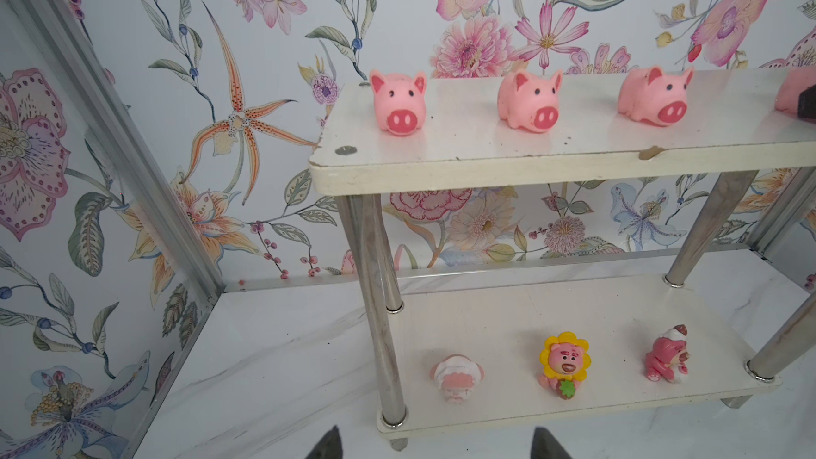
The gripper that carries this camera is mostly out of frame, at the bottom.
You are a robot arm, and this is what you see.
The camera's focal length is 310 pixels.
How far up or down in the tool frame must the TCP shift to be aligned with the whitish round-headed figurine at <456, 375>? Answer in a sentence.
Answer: The TCP, moving up or down in gripper coordinates to center on the whitish round-headed figurine at <456, 375>, needs to go 15.4 centimetres down.
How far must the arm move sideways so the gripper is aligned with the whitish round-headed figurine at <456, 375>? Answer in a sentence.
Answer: Taken left-right from the claw, the whitish round-headed figurine at <456, 375> is located 1.9 centimetres to the right.
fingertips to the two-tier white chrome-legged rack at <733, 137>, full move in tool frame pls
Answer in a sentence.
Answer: Measured from the fingertips in the gripper frame, the two-tier white chrome-legged rack at <733, 137> lies 17.3 centimetres to the right, 7.1 centimetres up and 13.2 centimetres forward.
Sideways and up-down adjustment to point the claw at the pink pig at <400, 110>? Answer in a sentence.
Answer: The lateral and vertical move bringing the gripper in line with the pink pig at <400, 110> is 2.1 centimetres to the left and 8.4 centimetres up.
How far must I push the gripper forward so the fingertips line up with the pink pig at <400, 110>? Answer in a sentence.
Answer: To be level with the pink pig at <400, 110>, the gripper must still advance 13.4 centimetres.
